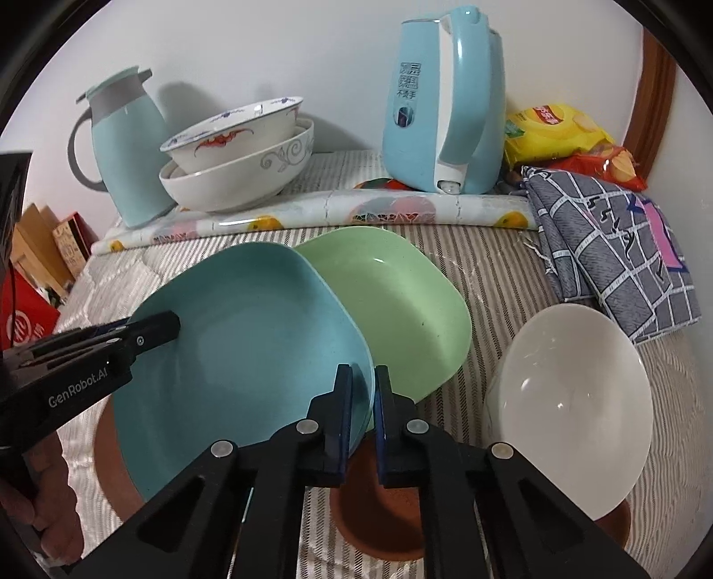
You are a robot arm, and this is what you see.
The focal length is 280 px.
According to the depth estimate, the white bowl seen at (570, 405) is 15 cm from the camera.
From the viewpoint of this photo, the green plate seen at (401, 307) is 20 cm away.
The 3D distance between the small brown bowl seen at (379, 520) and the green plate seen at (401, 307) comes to 15 cm.
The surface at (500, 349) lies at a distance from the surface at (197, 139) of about 31 cm.
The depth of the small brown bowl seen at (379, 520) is 11 cm.
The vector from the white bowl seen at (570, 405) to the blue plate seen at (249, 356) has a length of 22 cm.
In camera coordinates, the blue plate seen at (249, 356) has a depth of 14 cm.
